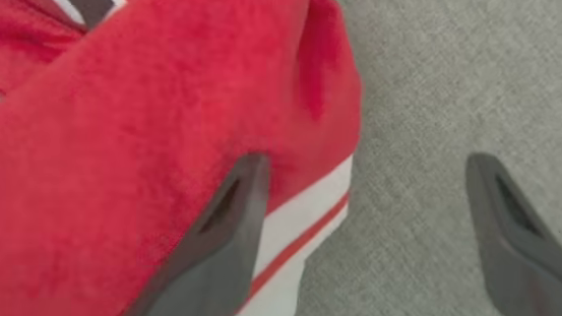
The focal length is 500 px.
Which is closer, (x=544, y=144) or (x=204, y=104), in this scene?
(x=204, y=104)

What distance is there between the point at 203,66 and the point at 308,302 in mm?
90

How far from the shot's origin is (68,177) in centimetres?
10.3

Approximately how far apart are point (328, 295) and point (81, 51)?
104 mm

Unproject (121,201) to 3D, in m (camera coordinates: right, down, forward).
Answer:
(-0.031, 0.009, 0.105)

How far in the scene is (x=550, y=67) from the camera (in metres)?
0.161

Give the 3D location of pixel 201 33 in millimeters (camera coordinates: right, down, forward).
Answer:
(-17, -27, 109)

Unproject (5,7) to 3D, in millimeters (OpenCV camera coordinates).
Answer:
(-66, -37, 129)

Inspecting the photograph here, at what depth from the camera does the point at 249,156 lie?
0.104 metres

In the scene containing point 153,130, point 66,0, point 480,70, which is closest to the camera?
point 153,130

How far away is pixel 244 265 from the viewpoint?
0.089m

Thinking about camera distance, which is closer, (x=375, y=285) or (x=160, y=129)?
(x=160, y=129)

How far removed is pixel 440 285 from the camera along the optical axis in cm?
16.4

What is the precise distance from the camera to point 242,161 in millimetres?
103

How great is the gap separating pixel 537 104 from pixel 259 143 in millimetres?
107

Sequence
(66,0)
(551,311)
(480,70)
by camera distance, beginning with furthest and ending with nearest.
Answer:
1. (480,70)
2. (66,0)
3. (551,311)

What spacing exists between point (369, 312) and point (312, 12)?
98 millimetres

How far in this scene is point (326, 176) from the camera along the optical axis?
12.5cm

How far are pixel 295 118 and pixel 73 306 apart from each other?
59 mm

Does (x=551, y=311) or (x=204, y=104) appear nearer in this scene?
(x=551, y=311)

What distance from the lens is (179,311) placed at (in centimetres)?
7.5

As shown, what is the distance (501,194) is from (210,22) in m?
0.070

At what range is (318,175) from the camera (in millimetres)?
124
